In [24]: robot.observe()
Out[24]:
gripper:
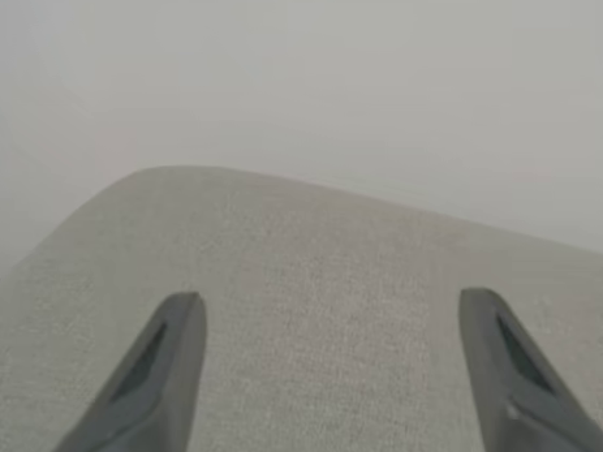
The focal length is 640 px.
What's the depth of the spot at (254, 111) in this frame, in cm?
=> About 63.4 cm.
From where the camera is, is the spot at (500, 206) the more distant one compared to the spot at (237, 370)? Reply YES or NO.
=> YES.
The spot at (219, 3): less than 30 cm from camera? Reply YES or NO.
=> NO.
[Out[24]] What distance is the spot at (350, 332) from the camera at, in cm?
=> About 36.0 cm.
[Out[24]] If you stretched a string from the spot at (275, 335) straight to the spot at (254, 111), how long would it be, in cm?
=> About 33.1 cm.
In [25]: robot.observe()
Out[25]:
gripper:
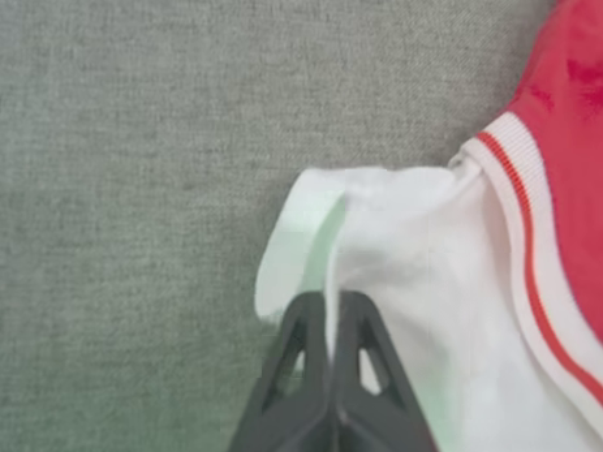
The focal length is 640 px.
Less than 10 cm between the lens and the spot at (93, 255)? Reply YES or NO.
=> NO.
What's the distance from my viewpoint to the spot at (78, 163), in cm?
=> About 15.8 cm.
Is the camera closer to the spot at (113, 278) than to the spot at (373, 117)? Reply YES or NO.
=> YES.
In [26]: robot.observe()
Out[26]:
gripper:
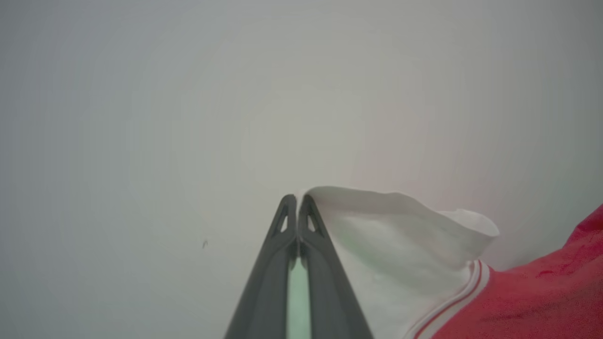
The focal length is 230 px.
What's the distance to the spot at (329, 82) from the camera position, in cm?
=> About 28.9 cm.
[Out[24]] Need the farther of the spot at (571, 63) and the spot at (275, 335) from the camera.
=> The spot at (571, 63).
